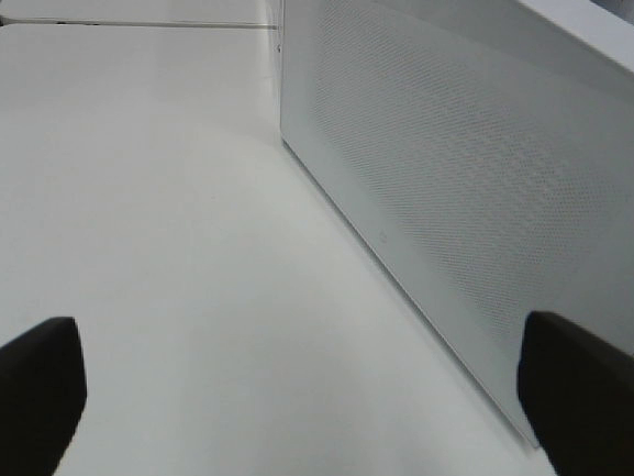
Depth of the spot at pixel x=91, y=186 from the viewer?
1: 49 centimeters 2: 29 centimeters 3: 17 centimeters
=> 1
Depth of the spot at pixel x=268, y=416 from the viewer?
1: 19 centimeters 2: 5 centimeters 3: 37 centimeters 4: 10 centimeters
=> 3
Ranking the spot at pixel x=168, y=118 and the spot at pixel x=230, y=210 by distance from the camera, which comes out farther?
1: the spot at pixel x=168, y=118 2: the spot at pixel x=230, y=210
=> 1
